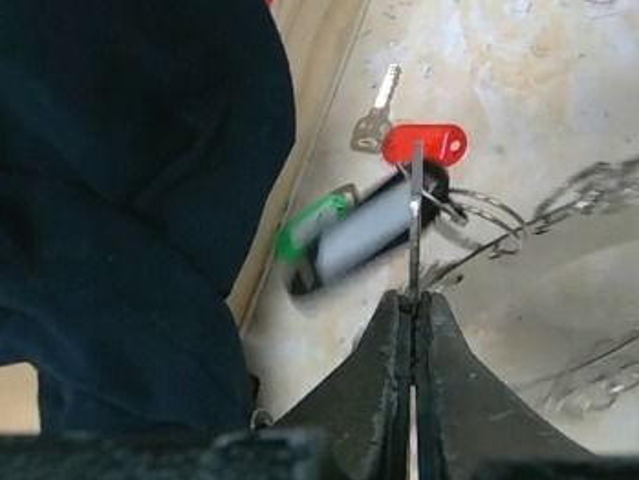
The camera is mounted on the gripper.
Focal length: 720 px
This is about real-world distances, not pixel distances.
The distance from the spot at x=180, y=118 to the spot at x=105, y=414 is 0.140 m.
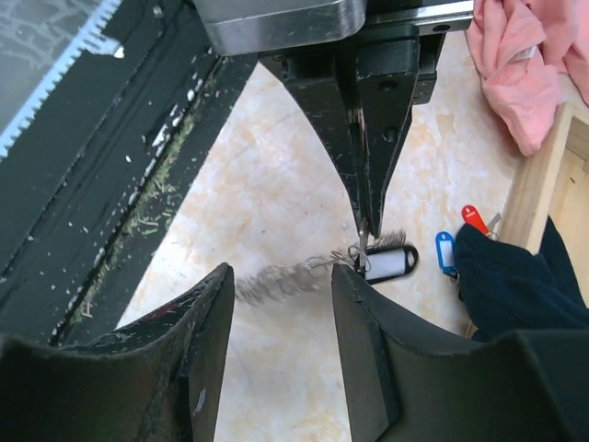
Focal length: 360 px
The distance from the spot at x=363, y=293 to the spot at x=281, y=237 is 0.270 m.
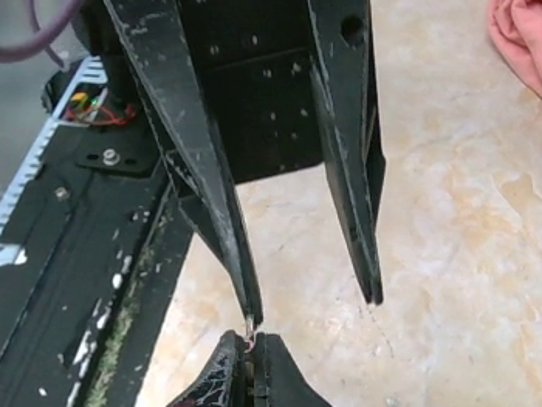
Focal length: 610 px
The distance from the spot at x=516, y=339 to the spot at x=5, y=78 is 0.516 m.
